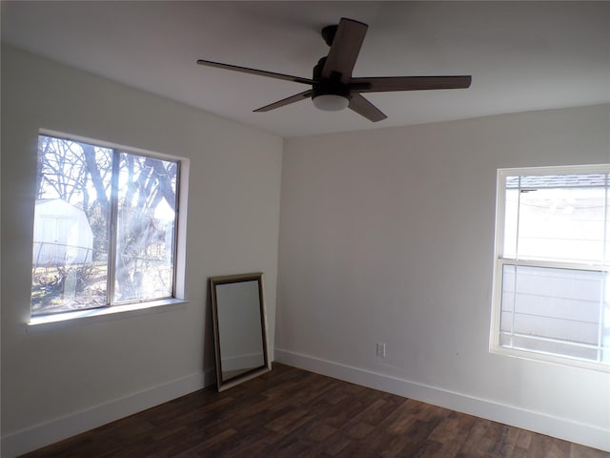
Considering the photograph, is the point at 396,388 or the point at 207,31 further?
the point at 396,388

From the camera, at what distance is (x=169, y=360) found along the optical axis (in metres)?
3.27

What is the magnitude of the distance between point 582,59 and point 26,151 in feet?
11.0

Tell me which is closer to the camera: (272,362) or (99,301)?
(99,301)

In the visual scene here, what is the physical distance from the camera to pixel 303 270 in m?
4.25

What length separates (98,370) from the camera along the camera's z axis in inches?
109

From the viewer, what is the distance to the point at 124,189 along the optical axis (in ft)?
9.91

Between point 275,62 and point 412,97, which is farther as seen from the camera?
point 412,97

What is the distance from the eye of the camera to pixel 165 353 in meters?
3.23

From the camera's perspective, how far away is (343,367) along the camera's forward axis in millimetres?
3912

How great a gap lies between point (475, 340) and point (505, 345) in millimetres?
248

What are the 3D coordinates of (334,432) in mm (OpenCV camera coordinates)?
(218, 1529, 2867)

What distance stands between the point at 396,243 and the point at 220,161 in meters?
1.86

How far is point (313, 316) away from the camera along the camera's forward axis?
164 inches

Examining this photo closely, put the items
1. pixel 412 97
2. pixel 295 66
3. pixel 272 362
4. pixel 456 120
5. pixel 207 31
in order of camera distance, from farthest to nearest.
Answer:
pixel 272 362, pixel 456 120, pixel 412 97, pixel 295 66, pixel 207 31

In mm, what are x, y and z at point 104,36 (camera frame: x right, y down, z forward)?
(-1107, -1060, 2105)

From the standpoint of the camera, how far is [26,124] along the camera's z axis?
2.36m

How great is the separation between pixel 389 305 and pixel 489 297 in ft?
2.93

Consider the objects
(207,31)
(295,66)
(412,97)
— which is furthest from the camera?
(412,97)

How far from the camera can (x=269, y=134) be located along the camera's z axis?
4.20 m

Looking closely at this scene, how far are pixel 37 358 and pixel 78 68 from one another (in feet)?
6.31

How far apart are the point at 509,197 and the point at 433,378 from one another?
1.73 m

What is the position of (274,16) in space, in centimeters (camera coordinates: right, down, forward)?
(-14, -102, 183)
